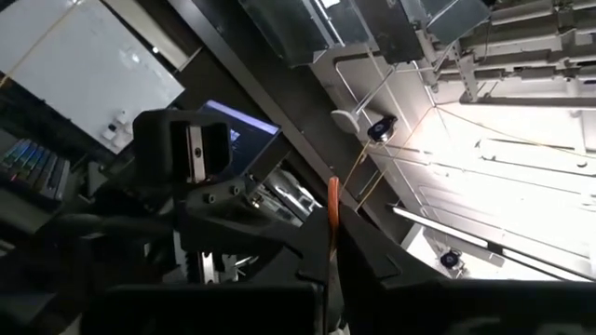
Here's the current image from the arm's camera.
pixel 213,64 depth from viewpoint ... 3.84 m
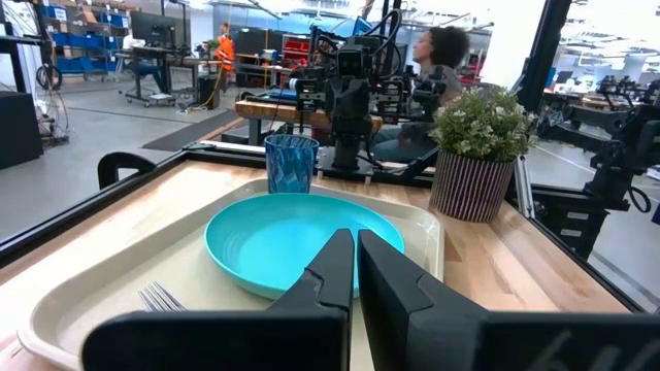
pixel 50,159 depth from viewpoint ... 2.90 m
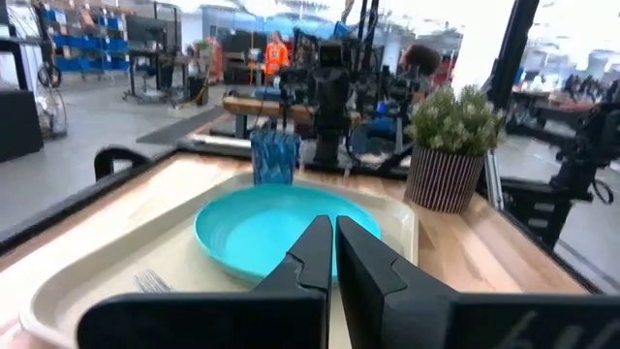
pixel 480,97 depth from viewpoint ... 0.58 m
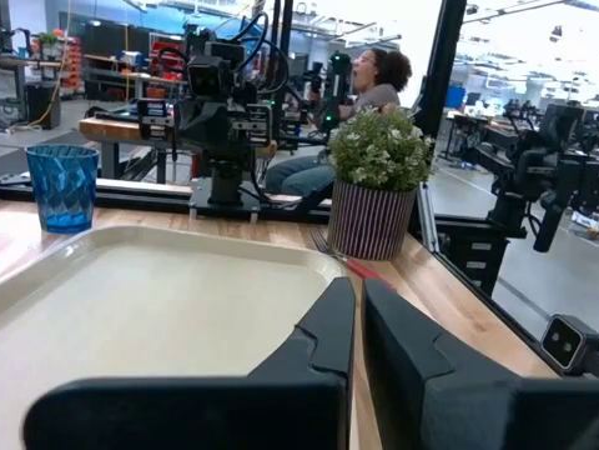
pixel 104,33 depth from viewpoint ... 4.62 m
